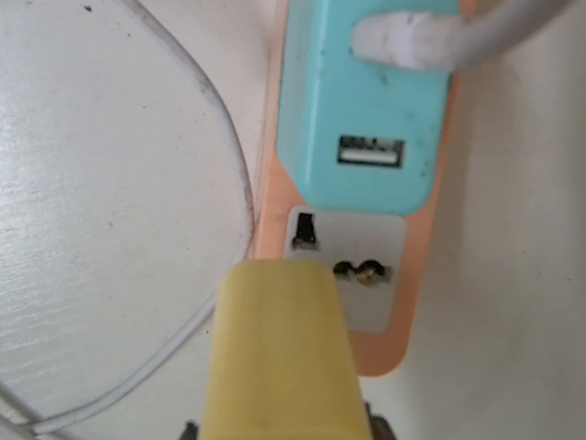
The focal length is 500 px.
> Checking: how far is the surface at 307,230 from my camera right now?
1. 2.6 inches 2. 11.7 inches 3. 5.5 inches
3.
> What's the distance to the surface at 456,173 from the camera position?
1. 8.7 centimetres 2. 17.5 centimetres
2.
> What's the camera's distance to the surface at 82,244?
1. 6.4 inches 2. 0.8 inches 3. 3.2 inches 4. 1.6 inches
1.
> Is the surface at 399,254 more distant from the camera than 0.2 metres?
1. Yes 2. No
2.
